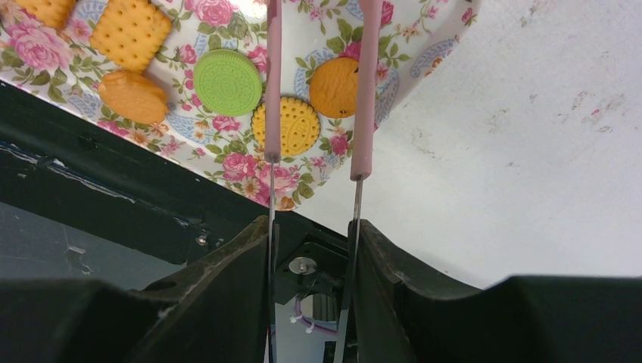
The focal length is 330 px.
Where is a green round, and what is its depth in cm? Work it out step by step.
Position in the image: (228, 87)
Edges: (227, 50), (227, 115)
Size in the image = 115 - 50 = 65 px
Real size: about 4.3 cm
Depth = focal length * real size / size in the image = 330 * 4.3 / 65 = 21.8 cm
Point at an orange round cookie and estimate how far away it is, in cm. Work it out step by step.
Position in the image: (333, 81)
Edges: (333, 59), (333, 117)
Size in the image = 117 - 59 = 58 px
Real size: about 3.9 cm
Depth = focal length * real size / size in the image = 330 * 3.9 / 58 = 22.2 cm
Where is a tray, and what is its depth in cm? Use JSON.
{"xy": [52, 66], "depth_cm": 21.3}
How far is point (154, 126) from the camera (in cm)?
24.3
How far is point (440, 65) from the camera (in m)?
0.22
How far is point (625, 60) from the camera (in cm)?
21.7
